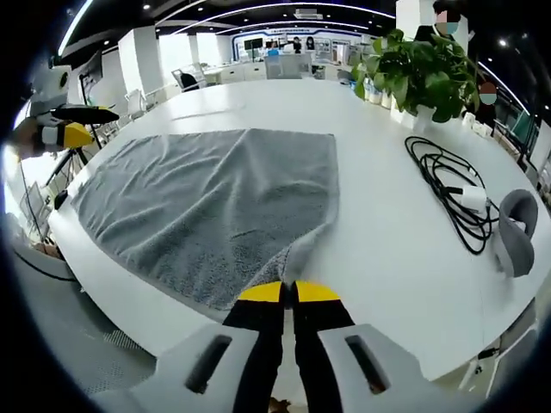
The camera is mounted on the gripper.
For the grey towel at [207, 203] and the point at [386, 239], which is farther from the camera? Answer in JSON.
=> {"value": "grey towel at [207, 203]"}
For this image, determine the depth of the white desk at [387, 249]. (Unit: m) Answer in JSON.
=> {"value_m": 0.168}
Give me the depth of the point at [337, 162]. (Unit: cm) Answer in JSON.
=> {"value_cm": 27.6}
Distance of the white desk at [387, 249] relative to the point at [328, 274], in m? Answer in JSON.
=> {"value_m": 0.073}
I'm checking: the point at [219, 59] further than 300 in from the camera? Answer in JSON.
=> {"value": false}
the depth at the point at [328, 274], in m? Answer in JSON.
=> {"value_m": 0.157}
